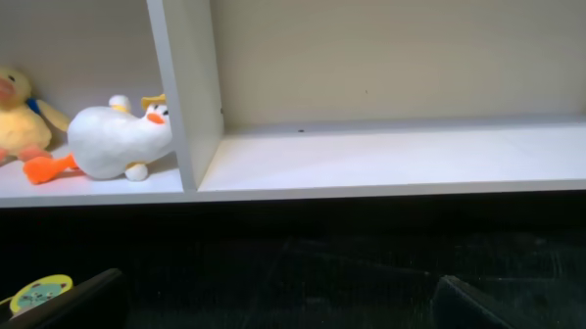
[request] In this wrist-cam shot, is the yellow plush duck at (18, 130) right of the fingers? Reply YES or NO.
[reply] NO
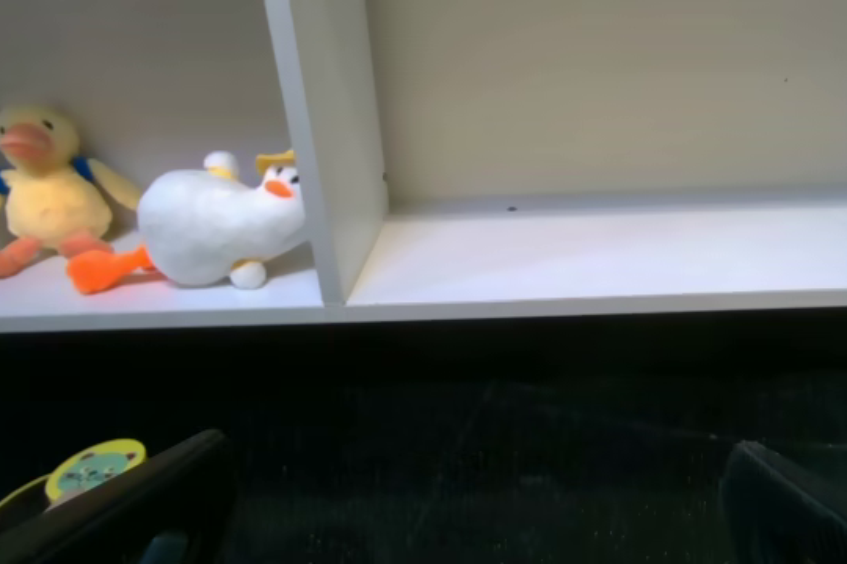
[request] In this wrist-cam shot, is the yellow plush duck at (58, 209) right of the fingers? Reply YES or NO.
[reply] NO
